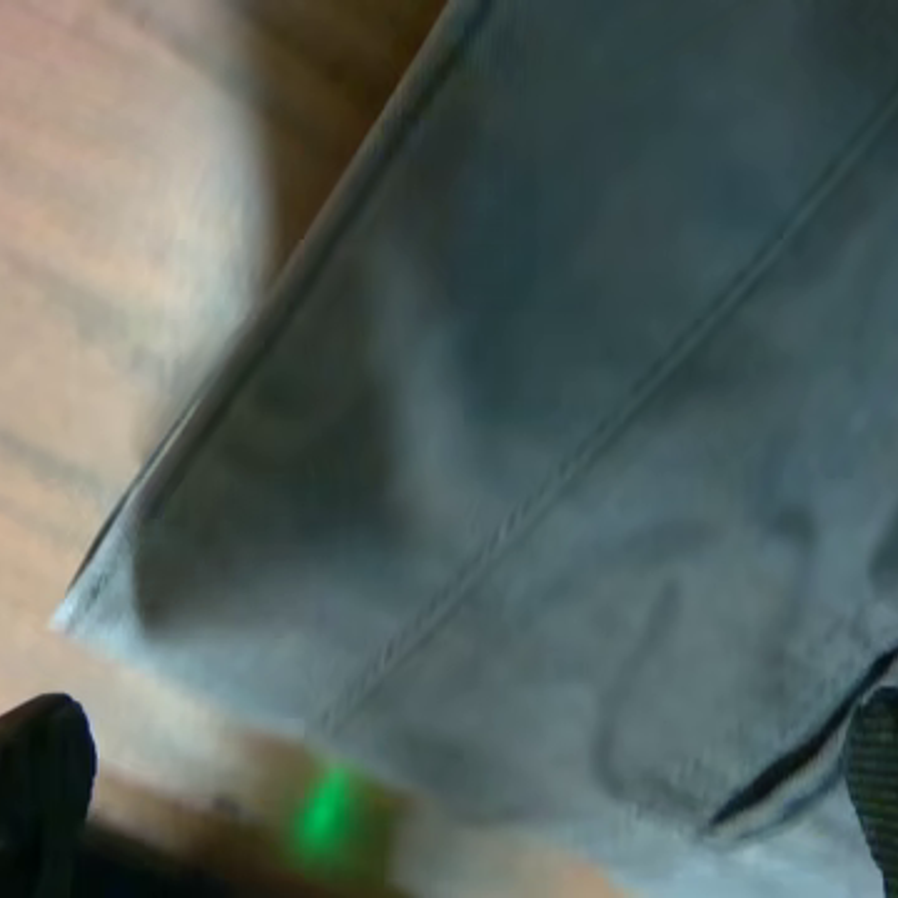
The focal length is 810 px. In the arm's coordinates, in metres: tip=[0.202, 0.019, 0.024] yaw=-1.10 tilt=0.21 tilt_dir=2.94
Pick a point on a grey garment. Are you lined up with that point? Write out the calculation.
Grey garment: pixel (749, 365)
Going straight down, the gripper lands at: (480, 626)
Offset right in the picture ~ 0.029 m
Offset up in the picture ~ 0.038 m
Picture right, in the arm's axes = (cos(yaw), sin(yaw)) = (cos(-1.10), sin(-1.10)) = (0.454, -0.891)
Picture up, in the arm's axes = (-sin(yaw), cos(yaw)) = (0.891, 0.454)
Move = offset right * picture right + offset up * picture up = 0.029 * (0.454, -0.891) + 0.038 * (0.891, 0.454) = (0.047, -0.009) m
Goal = tip + move = (0.202, 0.019) + (0.047, -0.009) = (0.249, 0.010) m
Distance to move = sqrt(0.047**2 + (-0.009)**2) = 0.048 m
Lined up (within 0.02 m)? 0.048 >= 0.02, so no
